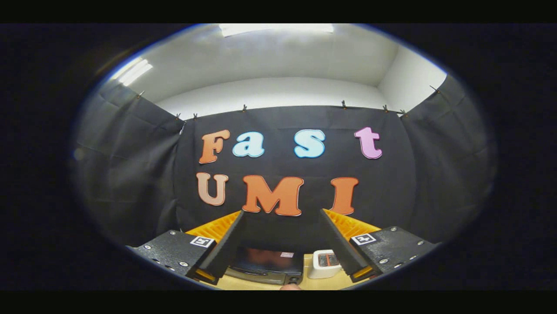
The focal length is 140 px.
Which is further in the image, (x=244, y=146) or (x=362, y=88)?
(x=362, y=88)

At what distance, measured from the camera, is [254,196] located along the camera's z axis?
980 mm

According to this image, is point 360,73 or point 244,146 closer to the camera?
point 244,146

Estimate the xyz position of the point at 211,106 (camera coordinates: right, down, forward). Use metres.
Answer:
(-1.388, -1.256, 2.341)

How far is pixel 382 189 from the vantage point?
0.856m

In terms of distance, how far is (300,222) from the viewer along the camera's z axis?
0.887 metres

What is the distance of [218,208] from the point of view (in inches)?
39.93

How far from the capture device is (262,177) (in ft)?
3.310

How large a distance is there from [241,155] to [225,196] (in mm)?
390

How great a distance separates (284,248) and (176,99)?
3.972m

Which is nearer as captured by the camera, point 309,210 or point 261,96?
point 309,210

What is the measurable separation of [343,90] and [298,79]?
959mm

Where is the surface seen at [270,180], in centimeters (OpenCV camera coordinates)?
(-8.1, 14.2, 99.7)

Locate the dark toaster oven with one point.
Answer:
(267, 264)

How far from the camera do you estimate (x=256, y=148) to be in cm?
109.6

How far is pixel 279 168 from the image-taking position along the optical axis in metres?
1.013

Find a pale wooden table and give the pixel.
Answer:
(309, 283)

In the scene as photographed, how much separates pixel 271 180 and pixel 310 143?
41.9 centimetres

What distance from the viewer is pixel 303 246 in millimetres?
827
